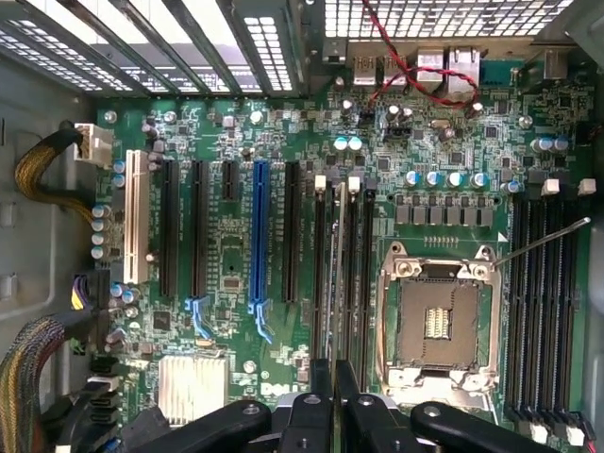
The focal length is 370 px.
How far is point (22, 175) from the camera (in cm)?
18.6
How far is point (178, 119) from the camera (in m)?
0.25
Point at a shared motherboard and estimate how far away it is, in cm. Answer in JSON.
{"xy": [276, 235], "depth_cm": 24.6}
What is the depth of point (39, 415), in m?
0.18
